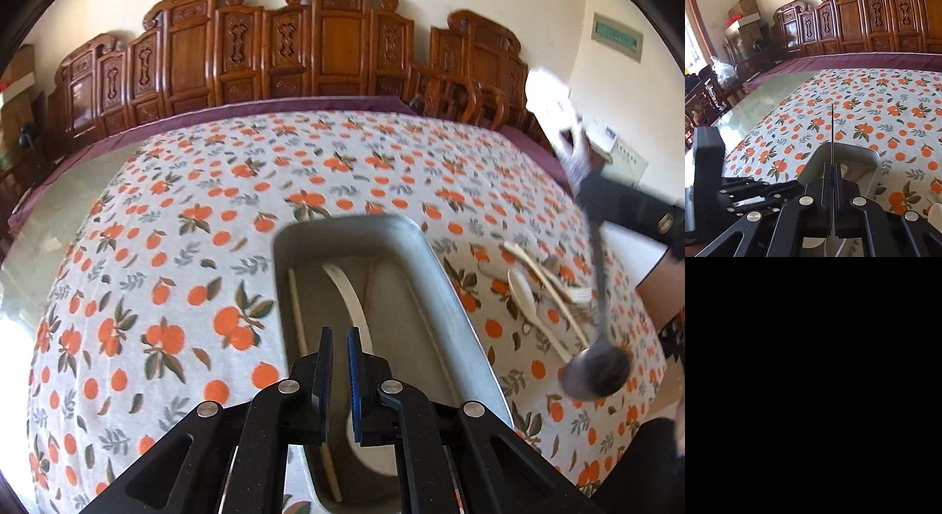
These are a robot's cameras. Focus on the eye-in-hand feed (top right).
Which is farther away in this picture, the white spoon located at x=937, y=218 or the spot at pixel x=777, y=52? spot at pixel x=777, y=52
how far the spot at pixel x=777, y=52 from the white spoon located at x=937, y=218
Use inches. 84
Using depth, how far is the spot at pixel x=768, y=231 from the spot at pixel x=690, y=102? Use inches. 68
Tell me if the spot at pixel x=771, y=179 is beyond 25 inches from the camera. No
Where along the depth axis is the spot at pixel x=768, y=231, counting from the camera? Use inches. 3
